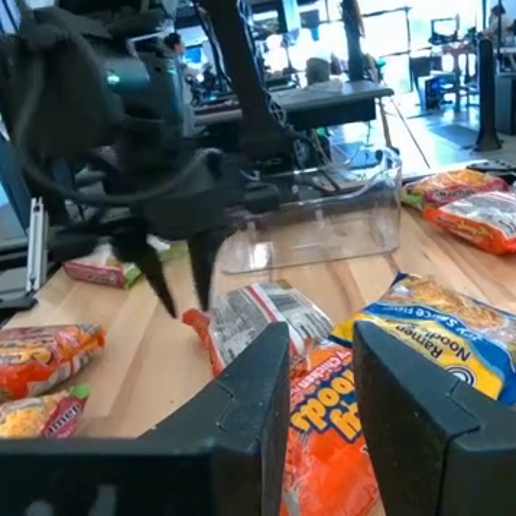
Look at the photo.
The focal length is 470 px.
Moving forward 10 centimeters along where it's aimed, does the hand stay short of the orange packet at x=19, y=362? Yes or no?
Yes
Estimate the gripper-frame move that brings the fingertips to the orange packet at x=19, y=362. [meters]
Left 0.230 meters, down 0.162 meters and forward 0.238 meters
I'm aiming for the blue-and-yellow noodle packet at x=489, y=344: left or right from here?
Right
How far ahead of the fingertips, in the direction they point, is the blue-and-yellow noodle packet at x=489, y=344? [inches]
Around 7.7 inches
